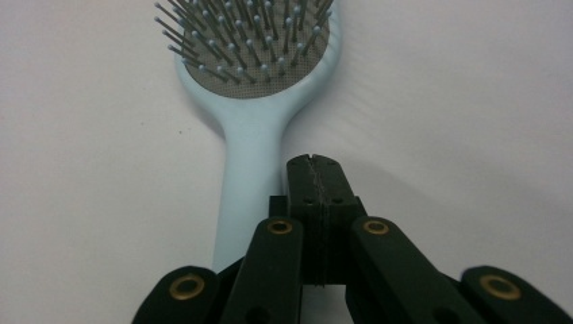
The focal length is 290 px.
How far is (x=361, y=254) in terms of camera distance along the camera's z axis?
2.52 inches

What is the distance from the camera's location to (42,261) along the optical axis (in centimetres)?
12.0

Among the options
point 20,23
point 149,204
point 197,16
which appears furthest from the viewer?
point 20,23

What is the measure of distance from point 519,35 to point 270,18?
12.2 centimetres

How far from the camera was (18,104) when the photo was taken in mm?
142

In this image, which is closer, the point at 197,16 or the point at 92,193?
the point at 197,16

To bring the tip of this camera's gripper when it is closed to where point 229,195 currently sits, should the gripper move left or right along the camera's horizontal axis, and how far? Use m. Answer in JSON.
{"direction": "left", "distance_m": 0.027}

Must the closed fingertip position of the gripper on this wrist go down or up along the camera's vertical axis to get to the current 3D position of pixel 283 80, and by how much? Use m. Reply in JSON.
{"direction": "up", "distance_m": 0.035}

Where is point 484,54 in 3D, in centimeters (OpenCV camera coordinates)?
(9.2, -5.0, 13.5)

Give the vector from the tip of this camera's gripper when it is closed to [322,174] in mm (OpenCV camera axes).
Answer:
(2, -3, -23)

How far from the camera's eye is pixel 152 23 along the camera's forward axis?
15.2 cm

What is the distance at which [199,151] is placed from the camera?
0.132 meters

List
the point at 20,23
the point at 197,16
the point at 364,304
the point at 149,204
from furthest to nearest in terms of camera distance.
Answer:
the point at 20,23, the point at 149,204, the point at 197,16, the point at 364,304

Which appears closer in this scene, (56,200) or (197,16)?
(197,16)

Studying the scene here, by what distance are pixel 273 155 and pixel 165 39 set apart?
96 mm

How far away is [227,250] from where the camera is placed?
92 millimetres

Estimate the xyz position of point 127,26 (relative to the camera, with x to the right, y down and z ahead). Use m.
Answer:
(-0.082, -0.071, 0.152)

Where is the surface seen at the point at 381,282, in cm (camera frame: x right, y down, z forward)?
(1.8, 2.3, 5.5)

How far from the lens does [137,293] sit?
11.5 centimetres

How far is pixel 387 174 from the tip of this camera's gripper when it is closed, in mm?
35

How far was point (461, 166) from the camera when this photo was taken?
0.123 metres

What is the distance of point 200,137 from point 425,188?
0.326ft

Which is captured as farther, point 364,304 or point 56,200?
point 56,200

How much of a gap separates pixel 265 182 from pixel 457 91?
0.098 m

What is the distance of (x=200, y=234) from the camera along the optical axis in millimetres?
121

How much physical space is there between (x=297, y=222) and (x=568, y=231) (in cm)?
11.5

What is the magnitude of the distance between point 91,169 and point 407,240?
0.133 m
